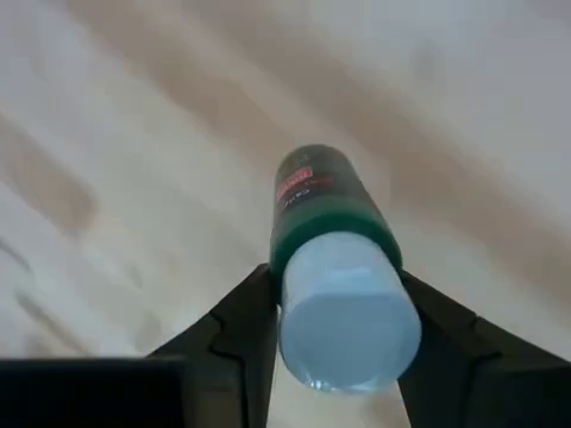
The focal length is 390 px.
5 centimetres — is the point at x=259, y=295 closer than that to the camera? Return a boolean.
false
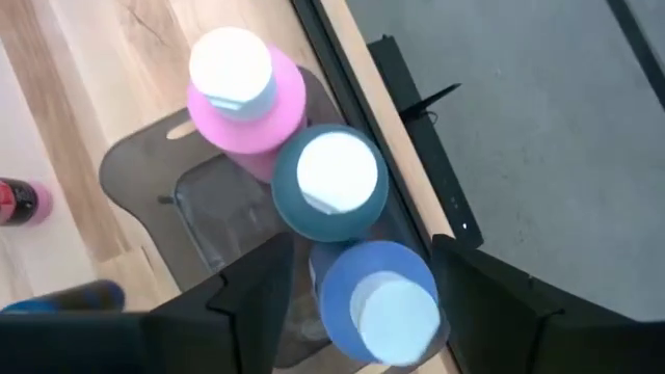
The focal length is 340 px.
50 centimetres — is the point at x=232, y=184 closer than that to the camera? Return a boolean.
true
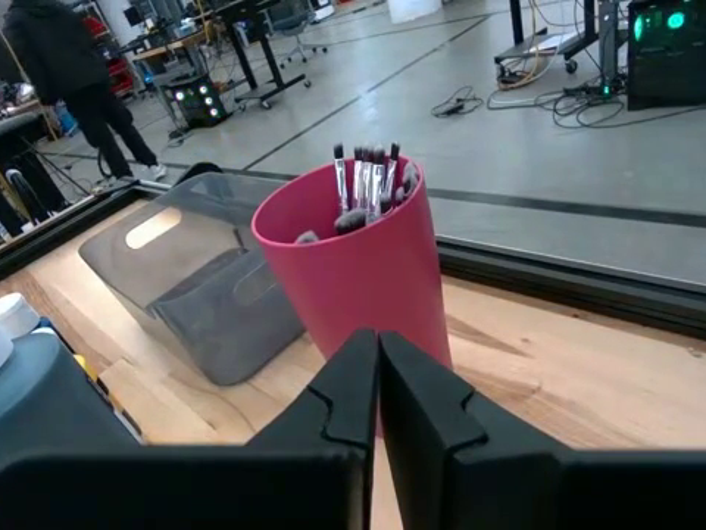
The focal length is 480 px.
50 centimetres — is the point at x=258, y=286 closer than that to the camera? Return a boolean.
true
